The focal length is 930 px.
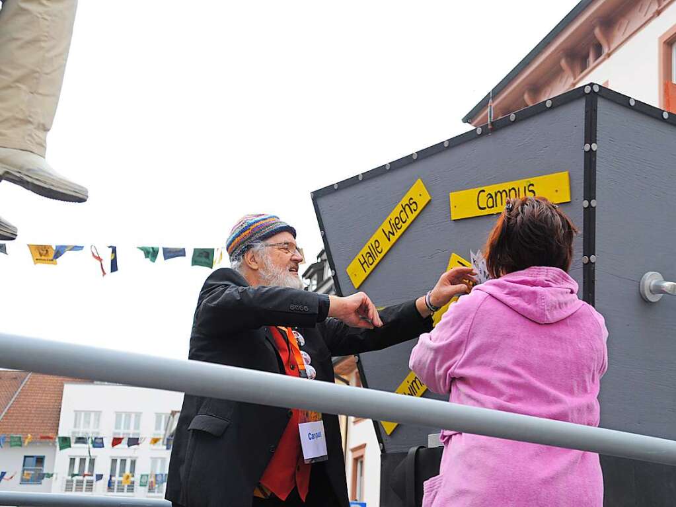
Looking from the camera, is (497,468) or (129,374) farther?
(497,468)

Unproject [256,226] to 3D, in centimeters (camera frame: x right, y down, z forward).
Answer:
(-30, -10, 336)

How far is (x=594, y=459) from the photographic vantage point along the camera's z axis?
209cm

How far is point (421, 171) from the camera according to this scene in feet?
11.1

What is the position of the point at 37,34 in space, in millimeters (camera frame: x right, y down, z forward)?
(-741, -539, 2299)

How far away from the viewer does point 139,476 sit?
197 feet

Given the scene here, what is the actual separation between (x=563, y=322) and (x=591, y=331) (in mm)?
76

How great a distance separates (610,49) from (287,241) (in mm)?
13799

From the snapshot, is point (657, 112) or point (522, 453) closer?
point (522, 453)

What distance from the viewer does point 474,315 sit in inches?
85.4

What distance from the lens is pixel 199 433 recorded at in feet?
8.84

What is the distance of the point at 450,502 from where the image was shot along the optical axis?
2.06m

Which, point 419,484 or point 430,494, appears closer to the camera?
point 430,494

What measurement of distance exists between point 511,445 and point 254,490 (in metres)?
0.91

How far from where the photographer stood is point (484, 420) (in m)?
1.35

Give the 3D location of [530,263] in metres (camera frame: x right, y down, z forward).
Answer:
(0.48, 0.02, 2.30)

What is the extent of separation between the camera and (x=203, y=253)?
10086 millimetres

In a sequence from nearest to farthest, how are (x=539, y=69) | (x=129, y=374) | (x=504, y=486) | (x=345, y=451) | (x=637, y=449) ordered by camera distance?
(x=129, y=374)
(x=637, y=449)
(x=504, y=486)
(x=539, y=69)
(x=345, y=451)

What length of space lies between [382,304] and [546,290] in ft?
4.64

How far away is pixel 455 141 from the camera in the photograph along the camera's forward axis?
3256 millimetres

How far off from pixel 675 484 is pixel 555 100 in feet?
3.92

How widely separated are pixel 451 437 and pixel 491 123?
1.32m

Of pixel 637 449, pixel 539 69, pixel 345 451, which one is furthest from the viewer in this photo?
pixel 345 451
